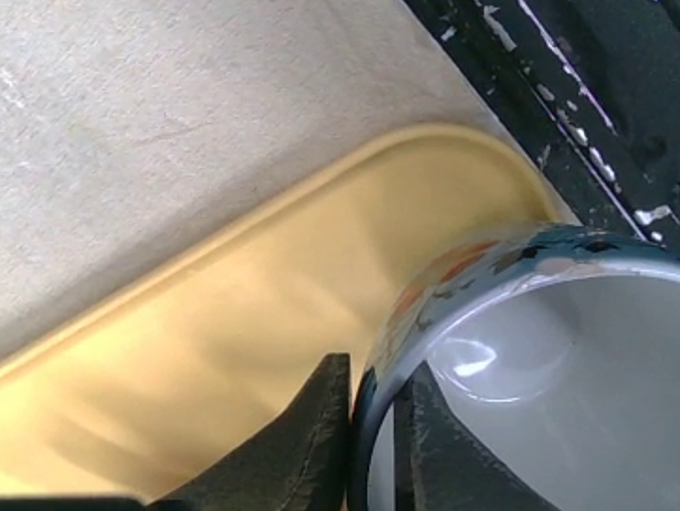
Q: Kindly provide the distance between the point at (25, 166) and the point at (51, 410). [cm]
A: ~7.3 centimetres
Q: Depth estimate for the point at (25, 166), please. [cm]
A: Depth: 19.8 centimetres.
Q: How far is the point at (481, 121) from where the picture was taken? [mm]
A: About 202 millimetres from the camera.
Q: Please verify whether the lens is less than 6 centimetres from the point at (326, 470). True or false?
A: False
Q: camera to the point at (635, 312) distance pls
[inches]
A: I'd say 6.9 inches.
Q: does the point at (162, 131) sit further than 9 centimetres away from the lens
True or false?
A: True
